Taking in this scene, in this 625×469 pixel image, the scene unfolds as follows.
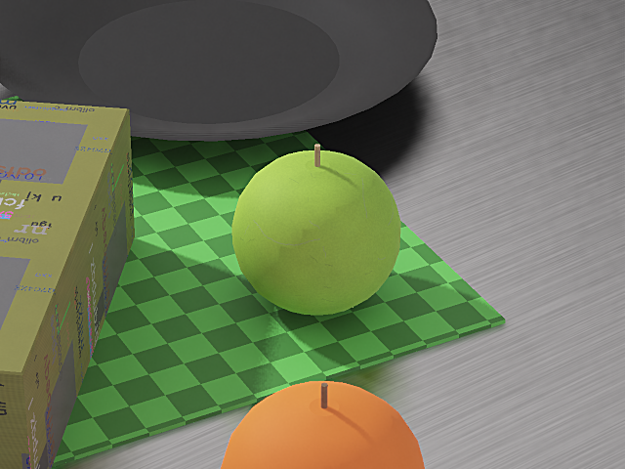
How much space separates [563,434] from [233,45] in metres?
0.36

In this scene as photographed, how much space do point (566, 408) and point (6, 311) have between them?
0.24m

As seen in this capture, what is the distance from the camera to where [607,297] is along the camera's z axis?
0.99 meters

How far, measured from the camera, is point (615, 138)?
1.11 metres

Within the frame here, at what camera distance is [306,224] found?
0.93 meters

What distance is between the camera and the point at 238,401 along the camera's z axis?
3.007ft

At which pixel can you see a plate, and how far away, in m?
(215, 60), 1.161 m

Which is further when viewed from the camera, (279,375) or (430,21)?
(430,21)

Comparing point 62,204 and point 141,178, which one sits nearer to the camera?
point 62,204

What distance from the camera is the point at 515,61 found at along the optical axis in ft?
3.86

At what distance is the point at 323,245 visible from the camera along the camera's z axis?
3.040ft

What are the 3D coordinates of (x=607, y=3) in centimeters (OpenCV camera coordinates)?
(16.8, -13.1, 123.4)

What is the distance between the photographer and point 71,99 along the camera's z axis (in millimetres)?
1112

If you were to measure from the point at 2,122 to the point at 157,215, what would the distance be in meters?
0.10

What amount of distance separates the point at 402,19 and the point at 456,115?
0.250 feet

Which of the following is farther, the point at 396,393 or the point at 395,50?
the point at 395,50

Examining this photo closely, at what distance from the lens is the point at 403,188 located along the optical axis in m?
1.06

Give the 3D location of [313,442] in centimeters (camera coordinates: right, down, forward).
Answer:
(0.1, 7.5, 78.7)
